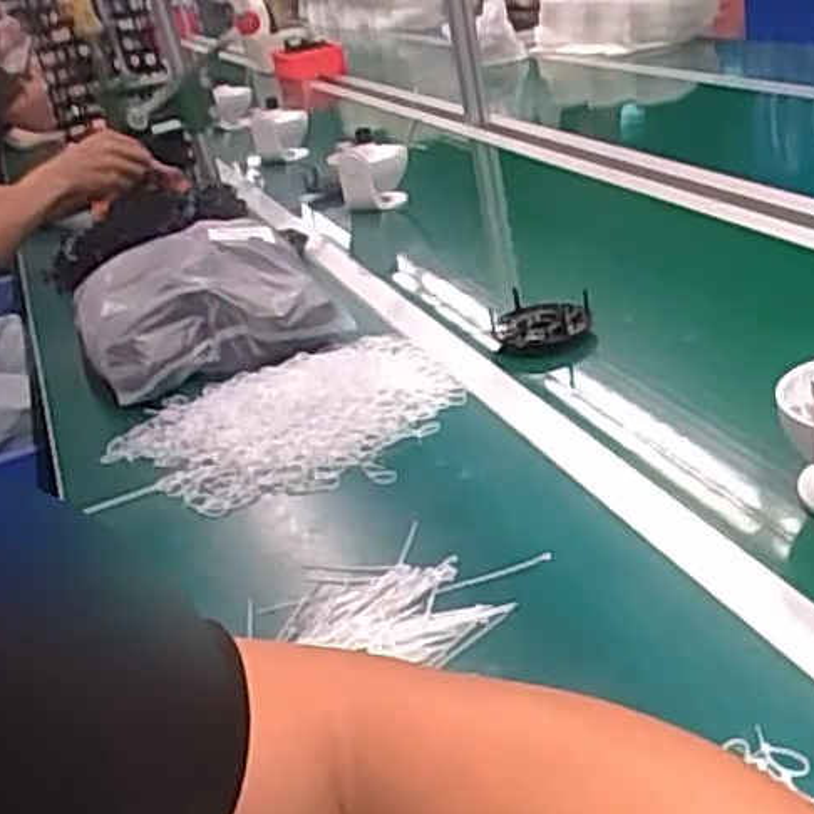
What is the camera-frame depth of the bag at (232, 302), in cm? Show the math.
Opposite edges: (81, 350), (311, 272)
True size parallel to the image plane ~ 25.2 cm
Size in the image = sqrt((311 - 81)**2 + (350 - 272)**2) = 243 px
Focal length ~ 1040 px
Distance = focal length * true size / size in the image = 1040 * 25.2 / 243 = 107.9 cm
